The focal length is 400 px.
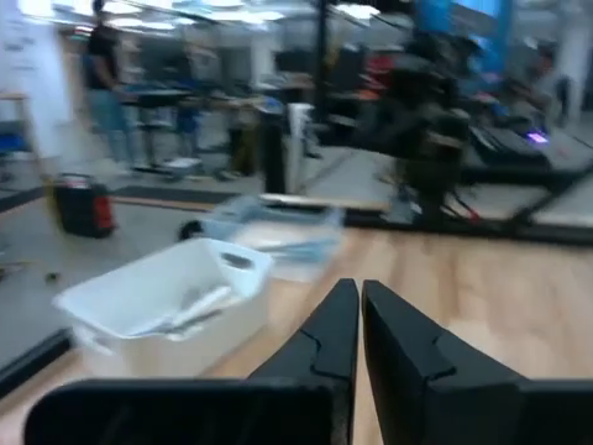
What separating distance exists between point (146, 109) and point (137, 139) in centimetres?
42.8

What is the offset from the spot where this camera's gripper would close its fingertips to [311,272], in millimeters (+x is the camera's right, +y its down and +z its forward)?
(7, 56, 501)

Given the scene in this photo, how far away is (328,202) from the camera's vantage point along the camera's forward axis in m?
0.90

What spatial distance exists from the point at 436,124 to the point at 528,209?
32.3cm

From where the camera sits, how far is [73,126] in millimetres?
5263

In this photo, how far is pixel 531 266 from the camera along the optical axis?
592 mm

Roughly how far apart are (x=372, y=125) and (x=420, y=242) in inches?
11.65

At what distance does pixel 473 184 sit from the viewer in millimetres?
1019

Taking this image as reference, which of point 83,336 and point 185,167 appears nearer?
point 83,336

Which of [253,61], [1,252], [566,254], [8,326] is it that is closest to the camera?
[566,254]

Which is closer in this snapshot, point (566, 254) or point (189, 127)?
point (566, 254)

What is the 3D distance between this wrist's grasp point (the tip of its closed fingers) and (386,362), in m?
0.03

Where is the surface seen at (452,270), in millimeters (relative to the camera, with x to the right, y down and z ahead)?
(240, 73, 596)

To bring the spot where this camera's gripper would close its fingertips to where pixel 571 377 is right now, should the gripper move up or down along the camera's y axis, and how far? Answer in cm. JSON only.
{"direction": "down", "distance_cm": 14.0}

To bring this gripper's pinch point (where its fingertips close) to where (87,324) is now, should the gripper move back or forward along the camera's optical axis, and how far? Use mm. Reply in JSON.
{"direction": "forward", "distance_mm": 255}

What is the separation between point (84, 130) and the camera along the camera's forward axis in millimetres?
5334

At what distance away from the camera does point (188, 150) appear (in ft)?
16.32

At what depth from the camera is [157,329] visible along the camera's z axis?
47.8 centimetres

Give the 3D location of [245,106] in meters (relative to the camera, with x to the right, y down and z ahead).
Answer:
(-0.603, -1.381, 4.846)

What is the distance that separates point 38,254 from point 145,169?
2016 millimetres

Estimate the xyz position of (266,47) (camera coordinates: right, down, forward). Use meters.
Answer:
(-0.376, -2.224, 5.131)

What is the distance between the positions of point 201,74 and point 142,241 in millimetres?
2632

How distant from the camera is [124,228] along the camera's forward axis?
10.627 ft

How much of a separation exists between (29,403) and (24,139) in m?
4.41

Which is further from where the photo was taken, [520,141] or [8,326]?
[8,326]

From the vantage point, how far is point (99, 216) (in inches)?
117.98

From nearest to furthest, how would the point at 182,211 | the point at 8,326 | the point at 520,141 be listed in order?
1. the point at 520,141
2. the point at 8,326
3. the point at 182,211
